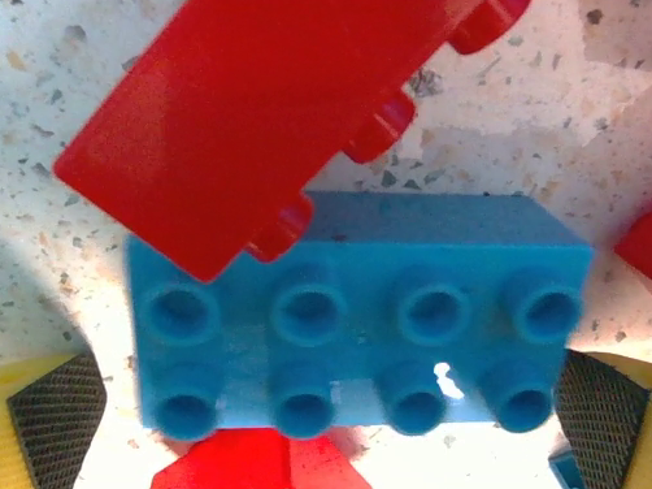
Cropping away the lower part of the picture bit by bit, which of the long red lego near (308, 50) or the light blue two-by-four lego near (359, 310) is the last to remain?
the long red lego

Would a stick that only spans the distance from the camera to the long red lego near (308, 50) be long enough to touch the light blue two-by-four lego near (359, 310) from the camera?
no

